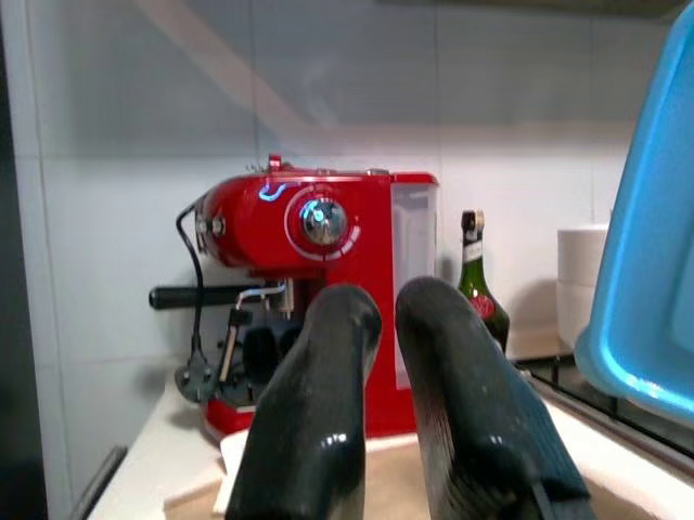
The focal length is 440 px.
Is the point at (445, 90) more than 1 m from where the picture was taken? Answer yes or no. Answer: no
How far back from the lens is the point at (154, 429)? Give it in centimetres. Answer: Around 45.6 cm.
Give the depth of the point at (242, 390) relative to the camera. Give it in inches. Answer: 17.1 in or so.
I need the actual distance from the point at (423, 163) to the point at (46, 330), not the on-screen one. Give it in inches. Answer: The distance is about 20.9 in.
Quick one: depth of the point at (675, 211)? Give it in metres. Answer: Its depth is about 0.194 m.
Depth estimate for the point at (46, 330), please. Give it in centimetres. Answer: I'd say 52.1 cm.
